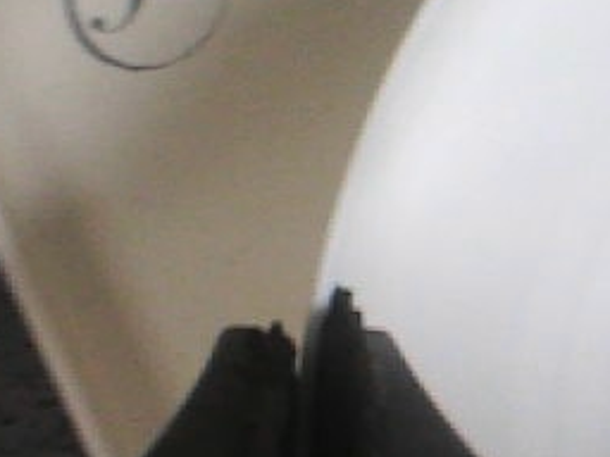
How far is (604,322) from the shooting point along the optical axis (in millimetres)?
161

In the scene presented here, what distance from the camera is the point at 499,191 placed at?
0.154m

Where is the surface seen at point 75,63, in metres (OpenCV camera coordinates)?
(-0.039, -0.028, 0.197)

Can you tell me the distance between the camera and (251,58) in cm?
20.5

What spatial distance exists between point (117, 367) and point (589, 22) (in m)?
0.092

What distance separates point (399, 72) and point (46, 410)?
8.5 cm

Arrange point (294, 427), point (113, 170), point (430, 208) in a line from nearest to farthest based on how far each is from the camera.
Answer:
1. point (294, 427)
2. point (430, 208)
3. point (113, 170)

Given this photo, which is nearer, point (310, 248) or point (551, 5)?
point (551, 5)

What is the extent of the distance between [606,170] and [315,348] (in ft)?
0.180

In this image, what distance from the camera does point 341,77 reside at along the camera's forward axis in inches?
8.24

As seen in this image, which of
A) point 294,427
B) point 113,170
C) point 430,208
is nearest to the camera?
point 294,427

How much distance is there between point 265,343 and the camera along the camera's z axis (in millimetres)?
119

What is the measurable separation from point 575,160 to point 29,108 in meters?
0.091

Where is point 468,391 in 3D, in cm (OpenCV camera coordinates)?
(2.2, 2.1, 15.6)

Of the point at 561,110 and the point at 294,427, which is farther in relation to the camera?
the point at 561,110

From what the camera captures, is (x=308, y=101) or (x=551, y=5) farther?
(x=308, y=101)

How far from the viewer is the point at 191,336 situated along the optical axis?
0.197m

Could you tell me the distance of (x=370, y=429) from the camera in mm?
97

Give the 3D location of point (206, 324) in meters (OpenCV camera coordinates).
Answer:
(-0.017, 0.016, 0.198)

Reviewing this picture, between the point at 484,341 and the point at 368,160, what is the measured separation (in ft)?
0.098

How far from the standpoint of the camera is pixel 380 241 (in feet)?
0.487

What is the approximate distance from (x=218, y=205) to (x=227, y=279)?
0.042 ft

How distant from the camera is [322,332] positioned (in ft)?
0.421
